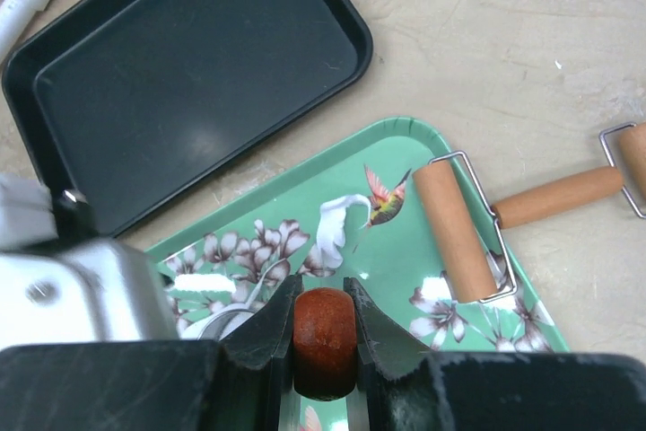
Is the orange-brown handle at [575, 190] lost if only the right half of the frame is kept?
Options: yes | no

no

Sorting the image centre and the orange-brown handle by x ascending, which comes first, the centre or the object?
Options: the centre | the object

the centre

